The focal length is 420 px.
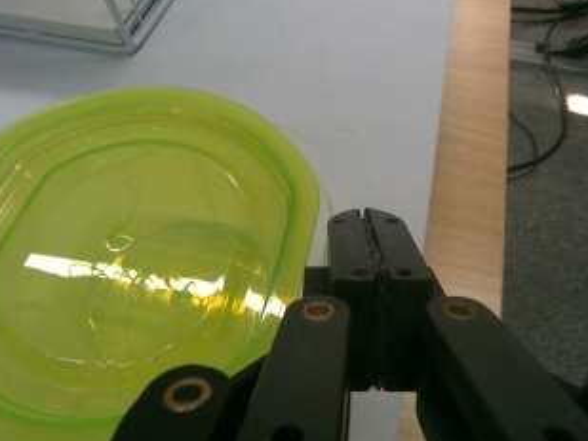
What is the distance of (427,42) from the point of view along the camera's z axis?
0.774ft

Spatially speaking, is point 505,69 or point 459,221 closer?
point 459,221

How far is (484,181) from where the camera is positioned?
0.204 m

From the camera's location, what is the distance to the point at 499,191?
0.202 meters

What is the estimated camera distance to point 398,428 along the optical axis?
147 millimetres

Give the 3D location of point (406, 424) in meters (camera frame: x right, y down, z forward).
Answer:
(0.042, 0.077, 0.152)

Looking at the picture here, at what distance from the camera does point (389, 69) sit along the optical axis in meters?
0.227

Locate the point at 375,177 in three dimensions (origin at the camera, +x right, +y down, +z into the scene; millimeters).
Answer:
(39, -20, 194)

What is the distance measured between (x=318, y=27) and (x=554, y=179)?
0.825 m

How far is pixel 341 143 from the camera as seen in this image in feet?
0.669

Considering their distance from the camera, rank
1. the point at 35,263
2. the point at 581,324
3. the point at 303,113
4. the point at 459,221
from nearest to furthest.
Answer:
the point at 35,263
the point at 459,221
the point at 303,113
the point at 581,324

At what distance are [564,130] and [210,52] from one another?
0.971 metres

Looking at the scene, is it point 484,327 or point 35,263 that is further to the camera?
point 35,263

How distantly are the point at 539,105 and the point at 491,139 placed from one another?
92.0cm

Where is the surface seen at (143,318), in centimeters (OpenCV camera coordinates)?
(-5.4, 3.5, 15.4)

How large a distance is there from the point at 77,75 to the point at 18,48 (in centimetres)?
4.5

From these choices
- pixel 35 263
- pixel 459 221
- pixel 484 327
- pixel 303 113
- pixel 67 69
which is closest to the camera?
pixel 484 327

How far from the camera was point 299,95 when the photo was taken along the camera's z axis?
220 millimetres

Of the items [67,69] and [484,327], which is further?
[67,69]

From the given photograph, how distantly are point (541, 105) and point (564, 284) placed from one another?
463 mm

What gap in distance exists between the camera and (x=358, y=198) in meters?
0.189

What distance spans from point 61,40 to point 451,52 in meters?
0.229

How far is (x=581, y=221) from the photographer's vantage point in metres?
0.807
